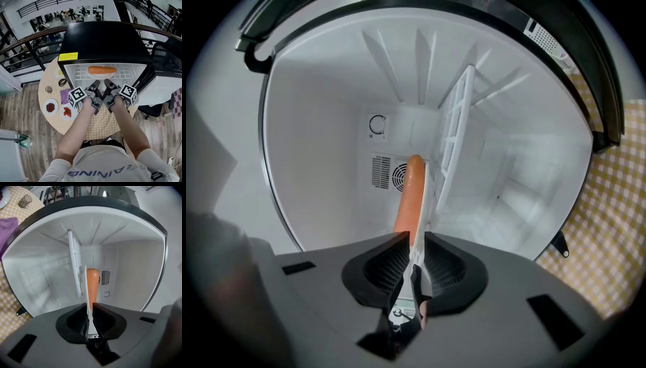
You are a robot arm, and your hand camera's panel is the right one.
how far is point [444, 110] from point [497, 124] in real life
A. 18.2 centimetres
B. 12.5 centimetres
B
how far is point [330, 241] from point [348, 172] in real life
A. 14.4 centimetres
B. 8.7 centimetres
A
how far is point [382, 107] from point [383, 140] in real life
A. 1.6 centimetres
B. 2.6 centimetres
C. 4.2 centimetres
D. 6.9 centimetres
D
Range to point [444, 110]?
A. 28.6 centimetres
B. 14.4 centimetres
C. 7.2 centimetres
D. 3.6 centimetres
B
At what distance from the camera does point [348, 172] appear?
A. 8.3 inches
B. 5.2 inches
A
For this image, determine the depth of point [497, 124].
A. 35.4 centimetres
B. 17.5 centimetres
B
